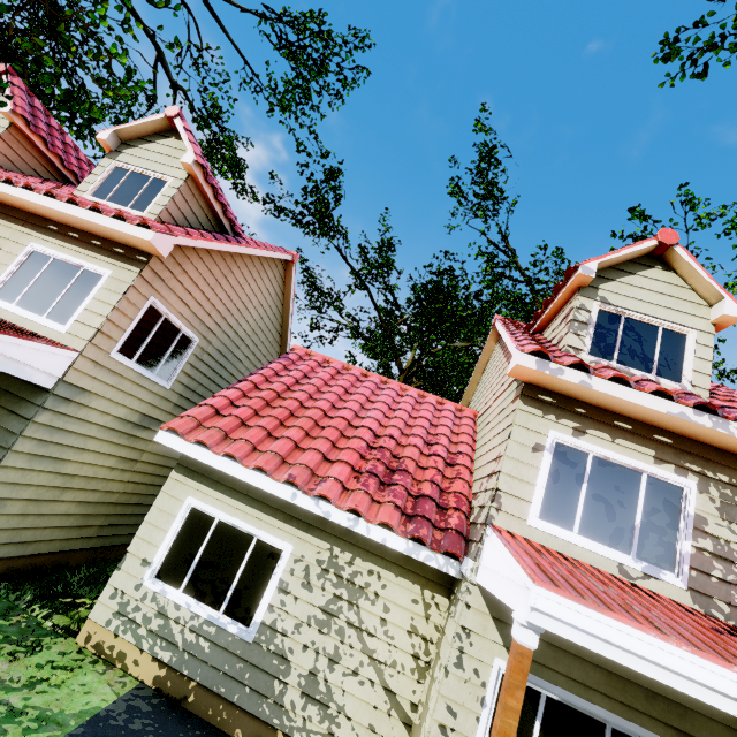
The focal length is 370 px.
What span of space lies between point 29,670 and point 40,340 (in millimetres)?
4557

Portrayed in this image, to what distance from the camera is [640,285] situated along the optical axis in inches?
246

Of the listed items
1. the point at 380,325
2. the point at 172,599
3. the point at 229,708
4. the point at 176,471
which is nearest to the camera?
the point at 229,708

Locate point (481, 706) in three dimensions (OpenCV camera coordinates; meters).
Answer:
(1.33, 3.96, 4.31)

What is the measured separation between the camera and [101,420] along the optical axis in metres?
7.23

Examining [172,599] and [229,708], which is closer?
[229,708]

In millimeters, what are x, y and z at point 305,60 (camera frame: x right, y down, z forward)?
(-3728, -18299, 21891)

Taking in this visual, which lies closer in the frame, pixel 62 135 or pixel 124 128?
pixel 124 128

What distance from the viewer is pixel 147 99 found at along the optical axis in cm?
1191

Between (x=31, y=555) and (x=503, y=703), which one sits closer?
(x=503, y=703)

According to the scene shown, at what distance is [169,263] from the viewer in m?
7.48

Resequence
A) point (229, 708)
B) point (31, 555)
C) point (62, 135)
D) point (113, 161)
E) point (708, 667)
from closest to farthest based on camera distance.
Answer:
point (708, 667) → point (229, 708) → point (31, 555) → point (113, 161) → point (62, 135)

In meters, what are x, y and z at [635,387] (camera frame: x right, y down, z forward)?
(3.69, 0.26, 5.10)

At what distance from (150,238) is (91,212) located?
144cm

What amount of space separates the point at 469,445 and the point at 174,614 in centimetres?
598

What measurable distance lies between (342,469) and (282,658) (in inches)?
109

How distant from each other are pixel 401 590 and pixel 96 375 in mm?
6473

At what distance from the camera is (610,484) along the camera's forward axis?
17.0 ft

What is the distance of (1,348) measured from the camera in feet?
17.1

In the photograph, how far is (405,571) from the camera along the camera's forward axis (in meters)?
5.66

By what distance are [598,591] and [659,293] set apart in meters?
5.08

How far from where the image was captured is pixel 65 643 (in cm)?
545

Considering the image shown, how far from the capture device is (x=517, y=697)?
9.49 ft
